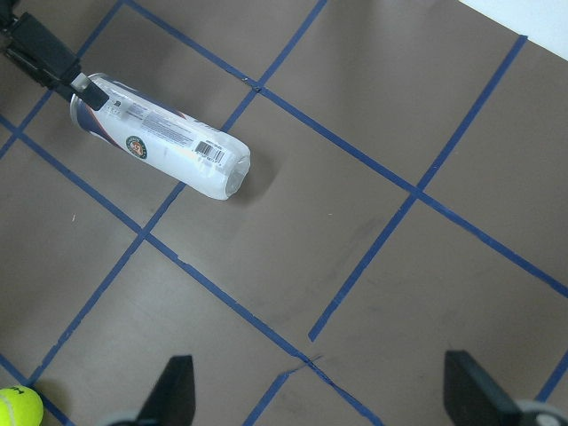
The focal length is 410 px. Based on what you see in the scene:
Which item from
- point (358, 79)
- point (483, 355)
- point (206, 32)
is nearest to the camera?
point (483, 355)

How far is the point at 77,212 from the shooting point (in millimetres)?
540

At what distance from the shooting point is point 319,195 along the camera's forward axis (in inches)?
19.91

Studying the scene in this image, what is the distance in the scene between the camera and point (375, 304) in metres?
0.479

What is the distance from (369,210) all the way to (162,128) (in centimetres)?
25.8

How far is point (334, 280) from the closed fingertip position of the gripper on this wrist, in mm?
332

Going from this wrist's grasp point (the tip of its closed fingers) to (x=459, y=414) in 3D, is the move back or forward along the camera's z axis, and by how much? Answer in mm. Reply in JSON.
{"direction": "back", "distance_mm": 27}

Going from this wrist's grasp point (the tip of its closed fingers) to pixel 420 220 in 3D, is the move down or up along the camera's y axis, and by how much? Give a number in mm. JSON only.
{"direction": "up", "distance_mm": 50}

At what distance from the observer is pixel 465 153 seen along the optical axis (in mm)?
492

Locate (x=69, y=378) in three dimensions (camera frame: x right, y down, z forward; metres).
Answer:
(-0.268, 0.204, 0.510)

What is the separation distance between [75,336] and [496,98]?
1.955ft

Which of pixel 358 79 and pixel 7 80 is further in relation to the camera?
pixel 7 80

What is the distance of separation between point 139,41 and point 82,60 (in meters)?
0.087

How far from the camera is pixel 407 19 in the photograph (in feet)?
1.720

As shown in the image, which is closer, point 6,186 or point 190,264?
point 190,264

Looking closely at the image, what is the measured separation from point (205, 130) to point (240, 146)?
0.145ft

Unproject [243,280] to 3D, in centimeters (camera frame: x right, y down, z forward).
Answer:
(-5.0, 8.0, 50.2)

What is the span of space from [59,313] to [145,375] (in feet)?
0.457

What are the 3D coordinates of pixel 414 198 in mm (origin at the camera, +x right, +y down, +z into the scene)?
(154, -19, 491)

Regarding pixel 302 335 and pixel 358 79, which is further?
pixel 358 79

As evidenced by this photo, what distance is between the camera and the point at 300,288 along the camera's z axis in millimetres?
492

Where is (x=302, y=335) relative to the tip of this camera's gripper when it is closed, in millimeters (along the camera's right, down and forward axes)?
(8, 85, 324)

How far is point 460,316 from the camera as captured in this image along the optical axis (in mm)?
466

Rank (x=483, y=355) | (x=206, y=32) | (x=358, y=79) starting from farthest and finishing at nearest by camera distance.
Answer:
(x=206, y=32) > (x=358, y=79) > (x=483, y=355)

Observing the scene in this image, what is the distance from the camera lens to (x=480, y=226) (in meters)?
0.478

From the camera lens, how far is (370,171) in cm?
50.2

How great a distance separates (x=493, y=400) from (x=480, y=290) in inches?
15.51
